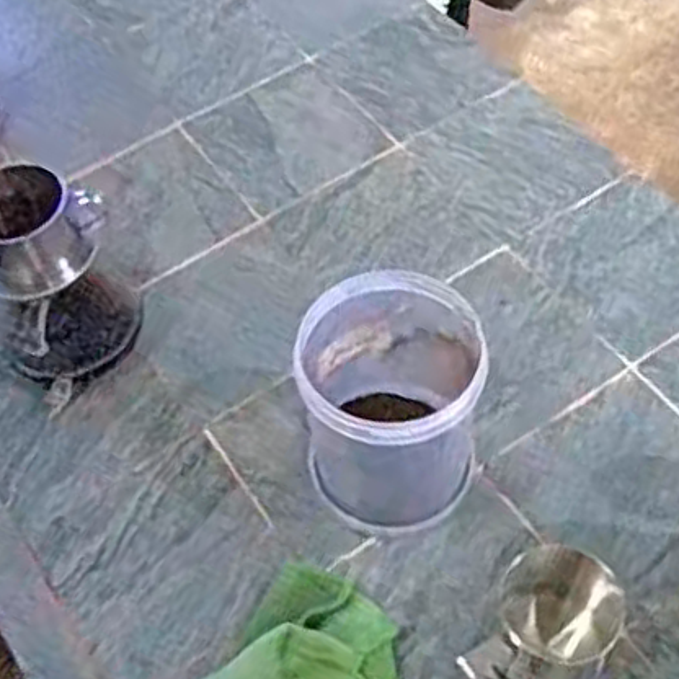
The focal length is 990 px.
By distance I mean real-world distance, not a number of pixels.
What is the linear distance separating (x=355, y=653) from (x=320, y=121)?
1.707ft

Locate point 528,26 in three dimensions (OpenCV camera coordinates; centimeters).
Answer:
(50.5, -83.7, 267.5)

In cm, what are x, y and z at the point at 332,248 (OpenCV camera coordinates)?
(-0.6, -7.9, 86.5)

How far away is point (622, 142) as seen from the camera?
2.35 meters

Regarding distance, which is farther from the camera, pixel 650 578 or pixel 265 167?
pixel 265 167

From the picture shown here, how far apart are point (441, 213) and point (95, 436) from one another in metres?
0.36

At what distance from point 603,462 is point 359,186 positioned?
0.34m

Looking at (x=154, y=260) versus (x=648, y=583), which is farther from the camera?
(x=154, y=260)

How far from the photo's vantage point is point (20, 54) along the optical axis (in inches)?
41.89

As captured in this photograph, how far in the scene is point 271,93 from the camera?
3.203 ft

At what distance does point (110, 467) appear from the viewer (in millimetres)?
751

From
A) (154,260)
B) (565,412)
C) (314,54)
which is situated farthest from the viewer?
(314,54)

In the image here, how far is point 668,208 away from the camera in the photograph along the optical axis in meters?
0.87

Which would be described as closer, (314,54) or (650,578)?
(650,578)

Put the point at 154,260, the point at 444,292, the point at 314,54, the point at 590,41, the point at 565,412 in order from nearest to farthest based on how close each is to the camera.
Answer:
1. the point at 444,292
2. the point at 565,412
3. the point at 154,260
4. the point at 314,54
5. the point at 590,41

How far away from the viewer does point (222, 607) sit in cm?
67.9

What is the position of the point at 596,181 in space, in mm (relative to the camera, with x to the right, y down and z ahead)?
(229, -140, 886)

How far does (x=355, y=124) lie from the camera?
94.2 cm

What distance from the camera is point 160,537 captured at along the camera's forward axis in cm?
71.7

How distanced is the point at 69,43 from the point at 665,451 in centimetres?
74.3

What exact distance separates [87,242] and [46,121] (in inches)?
13.80

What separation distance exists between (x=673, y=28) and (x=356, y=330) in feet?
7.62

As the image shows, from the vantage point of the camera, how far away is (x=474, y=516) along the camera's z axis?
2.314 ft
